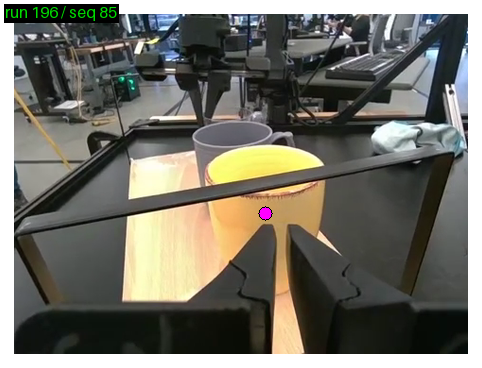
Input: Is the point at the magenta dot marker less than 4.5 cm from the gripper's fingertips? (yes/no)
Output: No
